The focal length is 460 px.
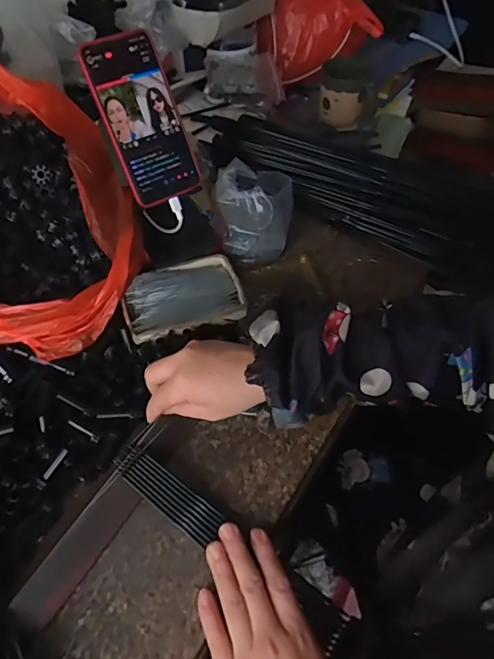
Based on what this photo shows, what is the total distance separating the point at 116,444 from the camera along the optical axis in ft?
1.40

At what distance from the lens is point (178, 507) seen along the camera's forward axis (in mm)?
399

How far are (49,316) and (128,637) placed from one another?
0.27 meters

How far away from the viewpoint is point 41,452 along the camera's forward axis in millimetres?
419

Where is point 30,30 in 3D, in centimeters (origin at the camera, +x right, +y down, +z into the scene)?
(-27.0, -37.3, 53.5)

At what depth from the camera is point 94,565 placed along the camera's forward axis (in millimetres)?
391

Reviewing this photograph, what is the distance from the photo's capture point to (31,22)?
0.53m

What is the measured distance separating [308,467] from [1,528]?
26.2 cm

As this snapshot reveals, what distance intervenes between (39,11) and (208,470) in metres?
0.58

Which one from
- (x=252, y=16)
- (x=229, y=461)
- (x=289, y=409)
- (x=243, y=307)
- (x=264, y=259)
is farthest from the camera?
(x=252, y=16)

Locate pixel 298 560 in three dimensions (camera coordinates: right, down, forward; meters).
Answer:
(0.110, 0.500, 1.062)

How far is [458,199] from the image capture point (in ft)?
1.82

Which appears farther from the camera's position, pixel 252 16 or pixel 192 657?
pixel 252 16

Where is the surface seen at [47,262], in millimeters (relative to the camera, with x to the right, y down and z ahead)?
(-204, -69, 459)

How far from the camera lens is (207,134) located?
0.71 metres

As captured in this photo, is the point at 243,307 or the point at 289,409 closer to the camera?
the point at 289,409

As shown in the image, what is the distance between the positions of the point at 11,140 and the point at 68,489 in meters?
0.36

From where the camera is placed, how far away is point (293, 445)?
0.45 m

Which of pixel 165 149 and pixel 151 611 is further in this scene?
pixel 165 149

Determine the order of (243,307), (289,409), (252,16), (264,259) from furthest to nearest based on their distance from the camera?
(252,16), (264,259), (243,307), (289,409)

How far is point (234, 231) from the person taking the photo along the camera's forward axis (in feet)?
1.76

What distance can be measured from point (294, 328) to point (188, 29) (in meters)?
0.58

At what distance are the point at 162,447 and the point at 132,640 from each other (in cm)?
14.1
